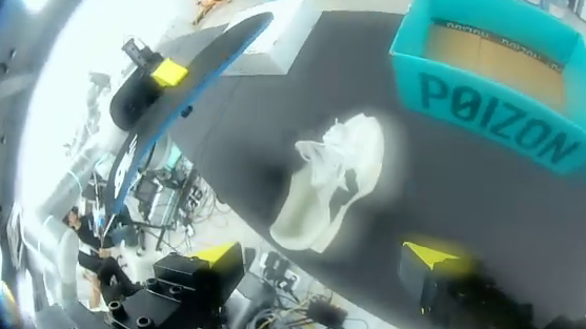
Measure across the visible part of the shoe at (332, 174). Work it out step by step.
Real size ≈ 24.3 cm
Edge pixels: (311, 248), (349, 120)
Size in the image = √((349 - 311)² + (248 - 120)²) = 134 px
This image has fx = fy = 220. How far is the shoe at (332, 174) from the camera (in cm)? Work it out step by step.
Distance from the camera = focal length × real size / size in the image = 220 × 24.3 / 134 = 39.9 cm
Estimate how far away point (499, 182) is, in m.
0.315
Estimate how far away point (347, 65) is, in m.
0.526
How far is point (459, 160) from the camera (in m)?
0.360
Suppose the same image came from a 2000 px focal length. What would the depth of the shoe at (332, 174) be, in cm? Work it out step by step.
Distance from the camera = focal length × real size / size in the image = 2000 × 24.3 / 134 = 362.7 cm
